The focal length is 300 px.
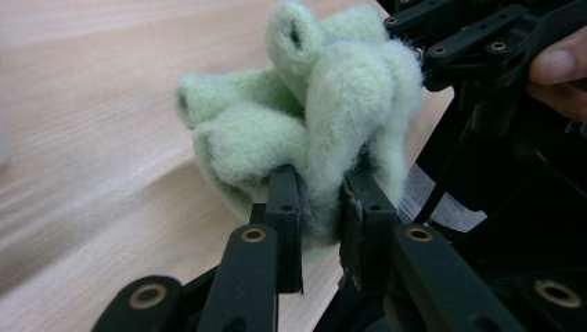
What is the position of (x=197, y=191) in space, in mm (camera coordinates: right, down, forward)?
(-47, 12, 148)

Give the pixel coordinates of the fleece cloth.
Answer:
[305,116]

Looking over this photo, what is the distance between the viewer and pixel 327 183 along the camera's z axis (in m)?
0.088

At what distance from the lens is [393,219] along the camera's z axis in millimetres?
67

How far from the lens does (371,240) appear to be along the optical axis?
0.068 m

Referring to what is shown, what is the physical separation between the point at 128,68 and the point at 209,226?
0.096 metres

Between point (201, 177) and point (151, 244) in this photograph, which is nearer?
point (151, 244)

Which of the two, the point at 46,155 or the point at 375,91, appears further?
the point at 46,155

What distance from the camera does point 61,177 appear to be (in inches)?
4.75

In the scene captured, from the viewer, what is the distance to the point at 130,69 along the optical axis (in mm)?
160

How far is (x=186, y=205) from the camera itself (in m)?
0.142

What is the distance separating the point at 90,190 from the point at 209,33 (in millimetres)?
132

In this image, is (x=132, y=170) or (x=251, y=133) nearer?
(x=251, y=133)

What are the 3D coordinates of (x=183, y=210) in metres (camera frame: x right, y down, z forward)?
(-0.052, 0.021, 0.140)

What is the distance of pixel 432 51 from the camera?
137 millimetres

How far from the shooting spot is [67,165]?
0.124 metres

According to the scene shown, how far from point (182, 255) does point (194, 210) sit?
2.1 cm

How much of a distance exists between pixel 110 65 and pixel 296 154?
0.414 ft
